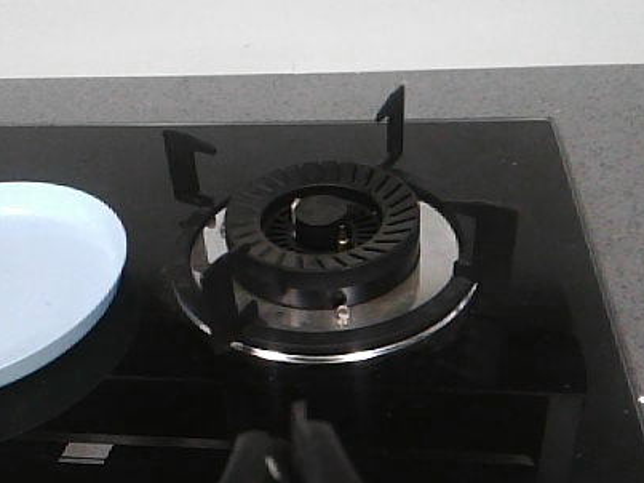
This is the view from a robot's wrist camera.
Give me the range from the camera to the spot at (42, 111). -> Its depth is about 68.1cm.
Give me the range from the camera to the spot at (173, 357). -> Its depth is about 39.7cm.
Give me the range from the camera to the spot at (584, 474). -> Its depth is about 32.4cm.
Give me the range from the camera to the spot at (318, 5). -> Its depth is about 68.1cm.
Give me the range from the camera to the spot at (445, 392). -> Its depth is about 36.6cm.
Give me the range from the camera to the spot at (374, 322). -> Its depth is about 38.8cm.
